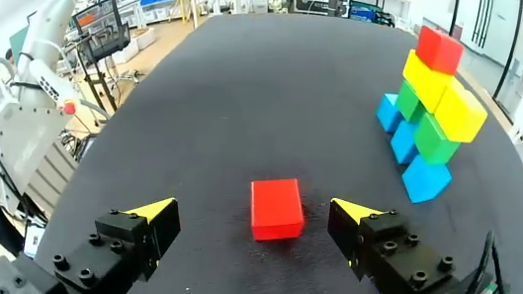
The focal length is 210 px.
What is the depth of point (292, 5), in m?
3.370
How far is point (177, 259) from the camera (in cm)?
11.3
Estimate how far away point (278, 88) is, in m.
0.255
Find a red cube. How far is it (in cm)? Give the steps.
Location: (277, 209)
Endpoints: (250, 211), (302, 208)
Span in pixels = √((302 - 250)² + (211 - 208)²) = 52 px
Actual span ≈ 2.9 cm
Distance from the camera = focal length · actual span / span in pixels = 210 · 2.9 / 52 = 11.7 cm
